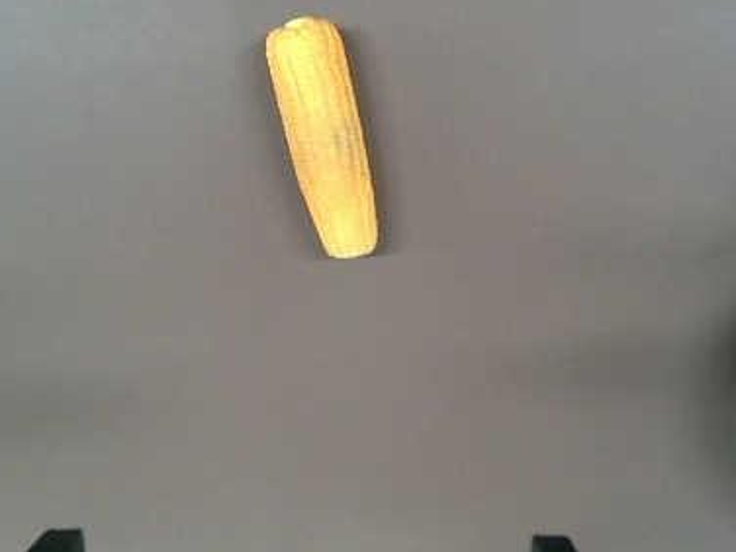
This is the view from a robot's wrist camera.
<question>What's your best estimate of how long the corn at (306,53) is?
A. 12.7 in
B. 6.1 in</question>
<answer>B</answer>
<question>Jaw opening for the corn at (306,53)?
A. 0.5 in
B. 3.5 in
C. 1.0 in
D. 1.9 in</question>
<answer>D</answer>
